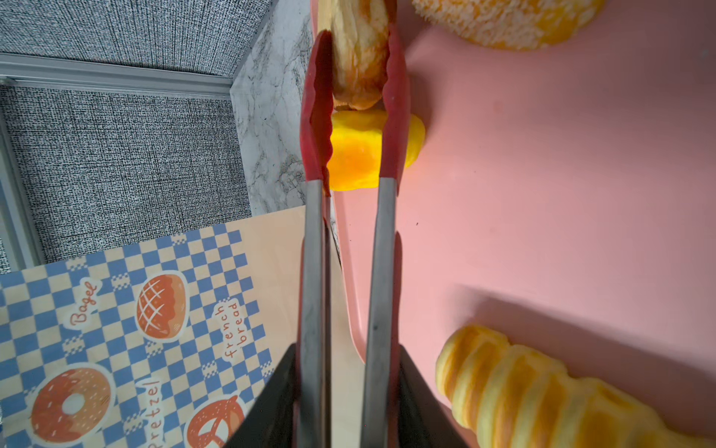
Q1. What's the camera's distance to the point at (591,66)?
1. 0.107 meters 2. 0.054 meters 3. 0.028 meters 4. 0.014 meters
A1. 1

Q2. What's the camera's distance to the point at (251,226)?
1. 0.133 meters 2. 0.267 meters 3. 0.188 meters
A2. 2

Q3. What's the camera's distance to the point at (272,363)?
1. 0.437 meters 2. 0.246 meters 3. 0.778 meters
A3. 2

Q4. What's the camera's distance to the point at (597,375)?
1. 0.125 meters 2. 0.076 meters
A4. 1

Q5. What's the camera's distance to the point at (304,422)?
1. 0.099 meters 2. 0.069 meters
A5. 2

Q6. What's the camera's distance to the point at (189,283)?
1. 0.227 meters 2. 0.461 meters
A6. 1

